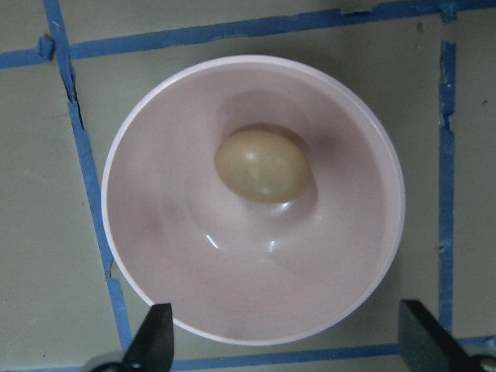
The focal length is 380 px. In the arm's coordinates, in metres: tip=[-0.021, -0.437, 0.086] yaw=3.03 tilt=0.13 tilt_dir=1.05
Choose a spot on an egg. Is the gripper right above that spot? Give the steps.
Egg: pixel (261, 165)
Where the gripper would land: (279, 238)
Offset right in the image ≈ -0.011 m
Offset up in the image ≈ 0.052 m
Image right, in the arm's axes = (cos(yaw), sin(yaw)) = (cos(3.03), sin(3.03)) = (-0.994, 0.111)
Image up, in the arm's axes = (-sin(yaw), cos(yaw)) = (-0.111, -0.994)
Move = offset right * image right + offset up * image up = -0.011 * (-0.994, 0.111) + 0.052 * (-0.111, -0.994) = (0.005, -0.053) m
New position = tip + move = (-0.021, -0.437) + (0.005, -0.053) = (-0.016, -0.490) m
Distance to move = sqrt(0.005^2 + (-0.053)^2) = 0.053 m
Lined up (within 0.02 m)? 0.053 >= 0.02, so no
